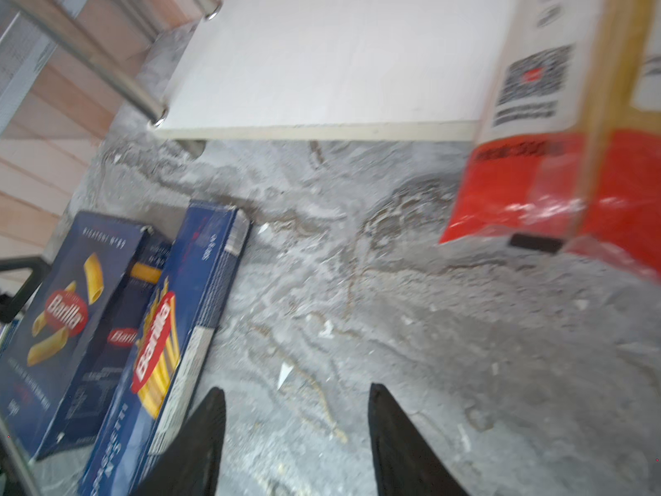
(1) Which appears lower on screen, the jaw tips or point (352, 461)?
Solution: Point (352, 461)
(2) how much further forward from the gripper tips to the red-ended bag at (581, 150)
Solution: About 1.7 inches
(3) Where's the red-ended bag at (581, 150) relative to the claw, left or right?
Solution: Right
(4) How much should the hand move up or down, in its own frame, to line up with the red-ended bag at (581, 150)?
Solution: Up by 2.8 inches
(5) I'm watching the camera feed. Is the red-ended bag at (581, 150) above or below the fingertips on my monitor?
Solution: Above
